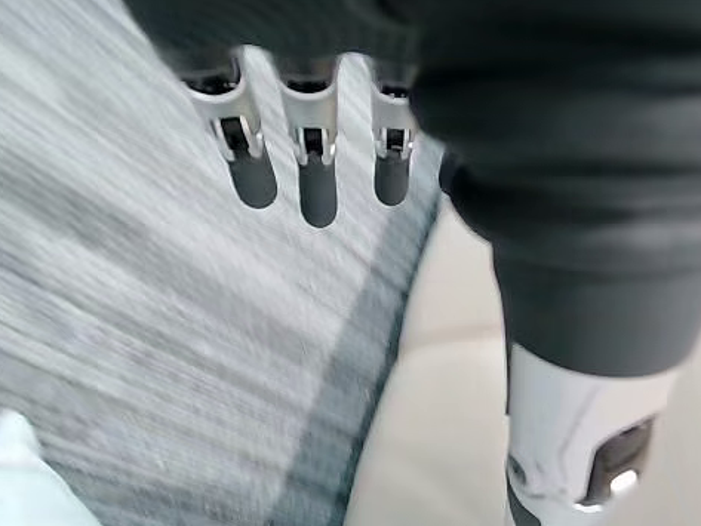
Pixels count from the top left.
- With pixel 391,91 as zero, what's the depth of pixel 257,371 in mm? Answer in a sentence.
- Taking pixel 391,91 as the reference, pixel 257,371 is farther away by 225 millimetres.
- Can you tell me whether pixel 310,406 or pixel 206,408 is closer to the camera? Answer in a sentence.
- When pixel 310,406 and pixel 206,408 are compared by distance to the camera, the closer is pixel 206,408.
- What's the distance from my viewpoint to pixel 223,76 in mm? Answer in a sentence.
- The camera sees pixel 223,76 at a depth of 122 millimetres.
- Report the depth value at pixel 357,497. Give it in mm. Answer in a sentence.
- The image puts pixel 357,497 at a depth of 368 millimetres.
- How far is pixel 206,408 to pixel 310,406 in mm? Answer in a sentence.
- Measured point to point, pixel 206,408 and pixel 310,406 are 92 millimetres apart.
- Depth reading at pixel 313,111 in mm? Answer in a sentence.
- Pixel 313,111 sits 147 millimetres from the camera.
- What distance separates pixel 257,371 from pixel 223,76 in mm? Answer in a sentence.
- The actual distance between pixel 257,371 and pixel 223,76 is close to 285 millimetres.
